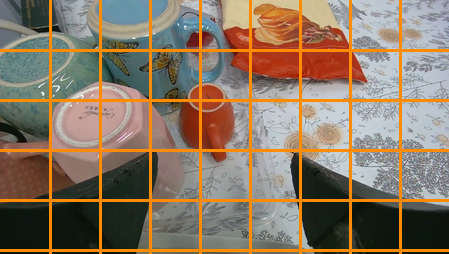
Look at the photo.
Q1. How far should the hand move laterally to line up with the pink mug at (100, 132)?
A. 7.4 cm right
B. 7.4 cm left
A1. B

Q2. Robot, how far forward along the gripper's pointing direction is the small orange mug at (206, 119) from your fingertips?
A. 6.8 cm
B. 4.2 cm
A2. A

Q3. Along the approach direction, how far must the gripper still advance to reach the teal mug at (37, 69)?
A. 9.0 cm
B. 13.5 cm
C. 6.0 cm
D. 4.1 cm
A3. A

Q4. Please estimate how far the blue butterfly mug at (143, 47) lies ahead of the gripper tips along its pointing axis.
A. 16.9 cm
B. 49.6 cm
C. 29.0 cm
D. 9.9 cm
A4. D

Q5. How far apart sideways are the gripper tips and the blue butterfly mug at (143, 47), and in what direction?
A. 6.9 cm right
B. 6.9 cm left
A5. B

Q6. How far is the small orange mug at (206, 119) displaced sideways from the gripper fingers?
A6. 1.7 cm left

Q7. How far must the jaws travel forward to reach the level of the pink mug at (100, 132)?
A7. 0.6 cm

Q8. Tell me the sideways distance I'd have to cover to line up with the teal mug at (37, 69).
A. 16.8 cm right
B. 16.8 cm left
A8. B

